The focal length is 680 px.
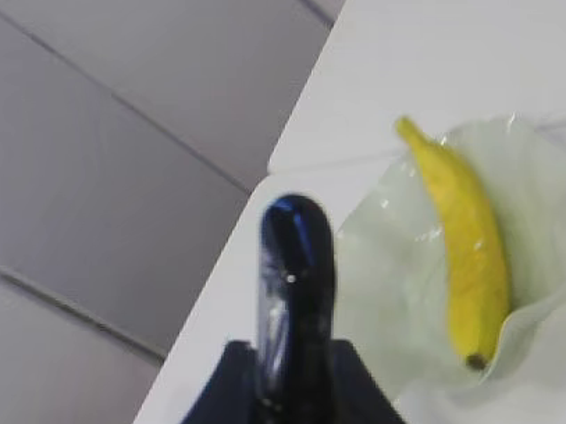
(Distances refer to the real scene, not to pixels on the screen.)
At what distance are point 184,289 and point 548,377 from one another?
3.545 ft

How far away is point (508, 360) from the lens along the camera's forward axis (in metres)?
0.456

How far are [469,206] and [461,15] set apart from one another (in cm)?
32.0

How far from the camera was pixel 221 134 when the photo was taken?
157.1cm

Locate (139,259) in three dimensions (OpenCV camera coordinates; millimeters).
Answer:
(-291, 96, 1389)

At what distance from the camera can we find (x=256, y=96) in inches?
62.87

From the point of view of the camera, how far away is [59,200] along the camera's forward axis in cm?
130.8

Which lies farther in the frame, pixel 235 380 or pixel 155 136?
pixel 155 136

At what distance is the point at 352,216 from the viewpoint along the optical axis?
58.8cm

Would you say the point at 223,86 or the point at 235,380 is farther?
the point at 223,86

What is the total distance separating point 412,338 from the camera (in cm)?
52.9

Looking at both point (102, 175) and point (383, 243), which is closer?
point (383, 243)

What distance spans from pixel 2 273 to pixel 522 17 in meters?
0.958

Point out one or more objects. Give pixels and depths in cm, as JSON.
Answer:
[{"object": "pen", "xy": [295, 284], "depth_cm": 8.3}]

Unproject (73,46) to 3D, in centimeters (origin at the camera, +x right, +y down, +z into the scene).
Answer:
(-42.5, -33.5, 139.7)

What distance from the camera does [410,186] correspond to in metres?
0.569

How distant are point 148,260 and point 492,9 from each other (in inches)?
35.66

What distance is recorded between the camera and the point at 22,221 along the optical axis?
49.39 inches
